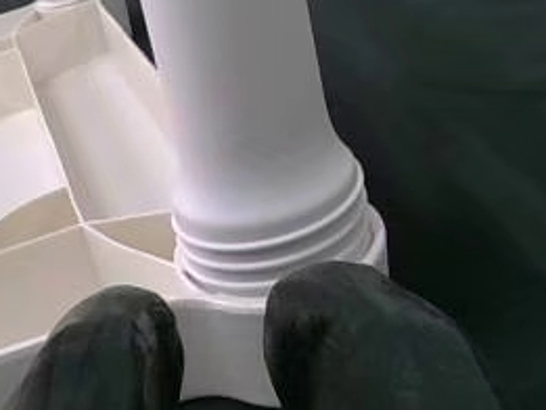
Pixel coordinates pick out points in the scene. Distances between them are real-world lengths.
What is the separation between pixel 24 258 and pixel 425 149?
0.483 feet

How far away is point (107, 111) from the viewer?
0.337 meters

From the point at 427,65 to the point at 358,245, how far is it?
0.572 feet

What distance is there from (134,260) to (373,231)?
0.058 meters

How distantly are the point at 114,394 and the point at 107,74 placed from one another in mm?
319

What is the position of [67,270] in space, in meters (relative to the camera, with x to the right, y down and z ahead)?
(-0.054, 0.017, 0.216)

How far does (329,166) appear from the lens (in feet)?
0.614

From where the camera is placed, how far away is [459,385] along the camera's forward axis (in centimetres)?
6.9

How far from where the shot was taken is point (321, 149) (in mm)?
185

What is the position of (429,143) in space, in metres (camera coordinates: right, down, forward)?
(0.053, -0.021, 0.301)

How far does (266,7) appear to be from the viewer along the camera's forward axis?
0.166 m

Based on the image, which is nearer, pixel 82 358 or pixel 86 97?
pixel 82 358

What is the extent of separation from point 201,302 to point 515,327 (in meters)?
0.076

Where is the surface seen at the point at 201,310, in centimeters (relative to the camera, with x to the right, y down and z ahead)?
(-1.6, 2.4, 19.1)

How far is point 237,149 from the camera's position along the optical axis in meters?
0.176

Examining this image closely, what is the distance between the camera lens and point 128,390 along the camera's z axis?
0.070 meters

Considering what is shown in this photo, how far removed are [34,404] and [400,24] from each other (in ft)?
1.132

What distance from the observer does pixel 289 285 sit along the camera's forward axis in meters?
0.098

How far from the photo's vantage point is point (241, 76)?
170 mm
